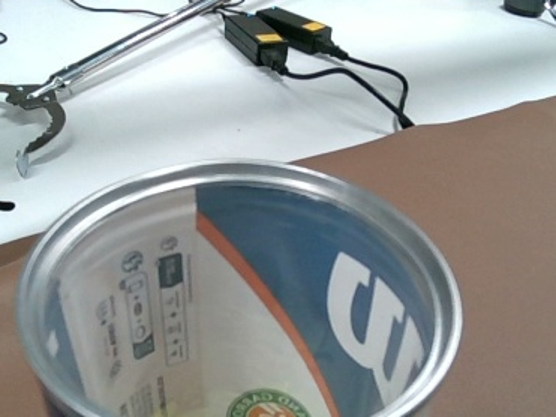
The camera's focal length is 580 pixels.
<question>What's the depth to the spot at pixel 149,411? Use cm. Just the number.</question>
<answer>15.0</answer>
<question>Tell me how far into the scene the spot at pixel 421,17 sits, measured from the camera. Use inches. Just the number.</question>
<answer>39.1</answer>
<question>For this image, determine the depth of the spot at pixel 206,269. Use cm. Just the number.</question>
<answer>14.5</answer>
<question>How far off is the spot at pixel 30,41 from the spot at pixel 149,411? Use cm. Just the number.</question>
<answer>69.6</answer>
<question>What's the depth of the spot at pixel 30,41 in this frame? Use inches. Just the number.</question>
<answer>29.0</answer>
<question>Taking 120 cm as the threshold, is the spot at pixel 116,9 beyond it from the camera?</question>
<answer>no</answer>
